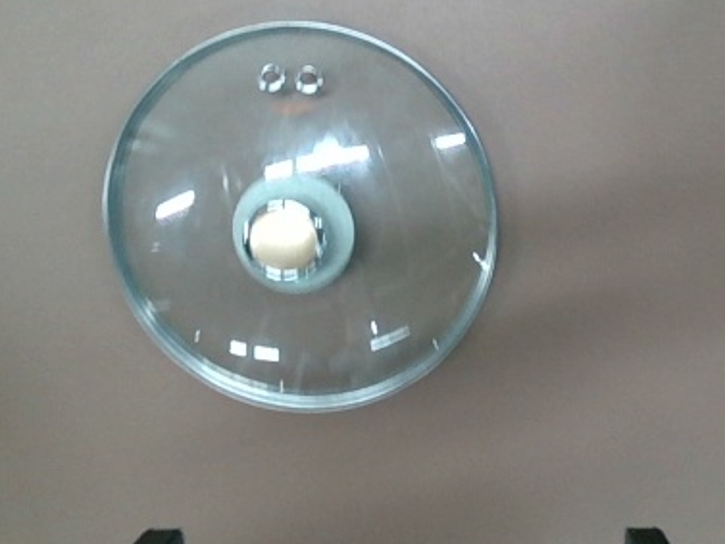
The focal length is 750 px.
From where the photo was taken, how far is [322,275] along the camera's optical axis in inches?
16.87

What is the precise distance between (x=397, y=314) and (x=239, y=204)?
121 mm

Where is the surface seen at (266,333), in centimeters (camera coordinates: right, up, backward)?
(-6.0, -3.9, -48.8)

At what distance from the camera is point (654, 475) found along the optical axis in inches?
19.13

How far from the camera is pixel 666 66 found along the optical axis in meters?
0.426

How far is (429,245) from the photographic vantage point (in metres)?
0.465

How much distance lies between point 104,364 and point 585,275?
0.313 metres

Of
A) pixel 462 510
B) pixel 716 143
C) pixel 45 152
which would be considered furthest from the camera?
pixel 462 510

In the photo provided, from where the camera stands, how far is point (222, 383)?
49.1cm

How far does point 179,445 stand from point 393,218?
0.684 ft

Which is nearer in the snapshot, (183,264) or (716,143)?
(716,143)

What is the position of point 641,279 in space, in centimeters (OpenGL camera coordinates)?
(17.7, -0.5, -45.7)

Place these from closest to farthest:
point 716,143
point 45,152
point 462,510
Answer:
point 716,143
point 45,152
point 462,510

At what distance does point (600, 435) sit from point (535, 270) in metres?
0.123

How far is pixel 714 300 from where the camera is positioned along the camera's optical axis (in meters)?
0.456

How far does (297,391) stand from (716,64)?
332 millimetres

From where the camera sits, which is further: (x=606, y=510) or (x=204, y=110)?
(x=606, y=510)

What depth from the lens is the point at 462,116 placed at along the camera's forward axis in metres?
0.438

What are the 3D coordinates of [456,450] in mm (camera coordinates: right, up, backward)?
(64, -119, -495)

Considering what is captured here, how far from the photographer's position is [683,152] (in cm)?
43.7

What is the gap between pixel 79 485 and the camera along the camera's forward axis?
524 millimetres

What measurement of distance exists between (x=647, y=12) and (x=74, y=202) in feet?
1.197
